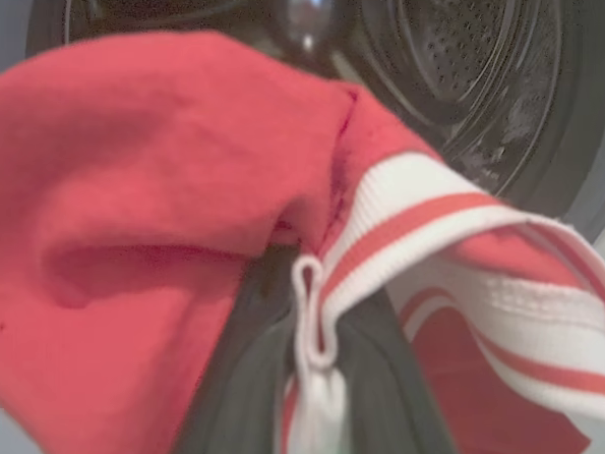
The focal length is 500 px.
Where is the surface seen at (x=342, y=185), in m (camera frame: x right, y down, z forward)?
(0.007, -0.007, 0.088)

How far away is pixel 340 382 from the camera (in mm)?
76

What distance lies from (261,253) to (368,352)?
0.026 m

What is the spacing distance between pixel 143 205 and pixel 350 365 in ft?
0.137

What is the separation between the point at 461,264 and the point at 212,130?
0.049 meters

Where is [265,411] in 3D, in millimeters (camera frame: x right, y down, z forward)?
(-5, 23, 67)

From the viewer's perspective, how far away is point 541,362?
0.293 feet

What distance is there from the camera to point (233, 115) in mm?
81

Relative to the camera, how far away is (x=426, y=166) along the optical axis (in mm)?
87

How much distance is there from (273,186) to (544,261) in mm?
51

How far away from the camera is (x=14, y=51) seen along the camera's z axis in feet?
0.709

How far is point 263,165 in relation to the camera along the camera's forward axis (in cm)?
8.2

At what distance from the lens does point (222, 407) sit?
66 mm

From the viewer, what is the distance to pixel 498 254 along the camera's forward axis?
8.6 centimetres

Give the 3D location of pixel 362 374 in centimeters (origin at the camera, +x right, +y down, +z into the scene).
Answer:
(0.8, 2.0, 7.2)

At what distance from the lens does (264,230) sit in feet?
0.278
